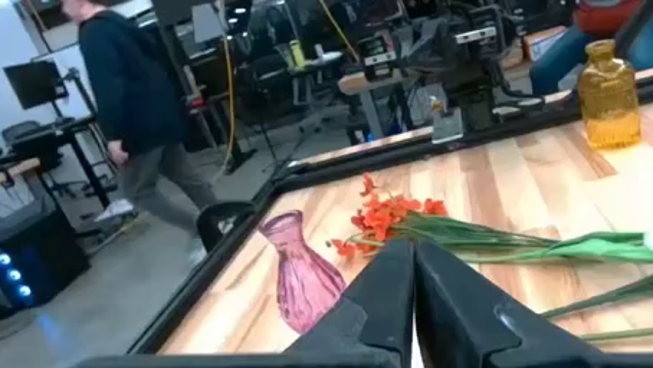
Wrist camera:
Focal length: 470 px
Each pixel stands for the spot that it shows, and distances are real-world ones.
(1) Say how far pixel (176, 15) is from pixel (643, 117). Tell me briefly.
Solution: Close to 17.6 ft.
(2) Less than 26 ft from the camera: is that where pixel (317, 49) is? True or false?
Solution: true
(3) Tell me how far it is between pixel (171, 15) and pixel (317, 49). Tell me briefly.
Solution: 5.6 ft or so.
(4) Quick check: how far is pixel (121, 312) from pixel (3, 224)? Tell me briefly.
Solution: About 4.6 ft apart.
